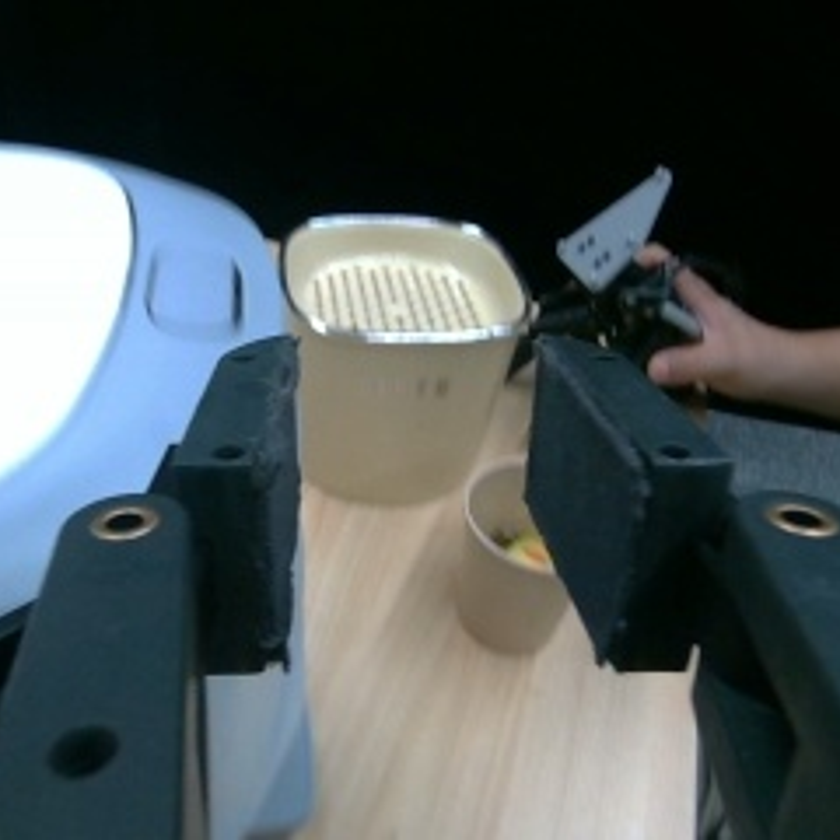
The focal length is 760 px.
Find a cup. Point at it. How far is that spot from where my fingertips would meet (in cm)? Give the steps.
Where the fingertips would meet: pixel (432, 433), depth ≈ 11.2 cm
Cup: pixel (509, 589), depth ≈ 36.5 cm
Forward = object depth - fingertip depth = 36.5 - 11.2 = 25.3 cm
Right of the fingertips ≈ 6.0 cm
Down from the fingertips ≈ 7.9 cm
Straight-line distance = √(forward² + right² + down²) = √(25.3² + 6.0² + 7.9²) = 27.2 cm
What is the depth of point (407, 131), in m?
0.759
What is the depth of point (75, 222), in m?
0.198
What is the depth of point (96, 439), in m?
0.140
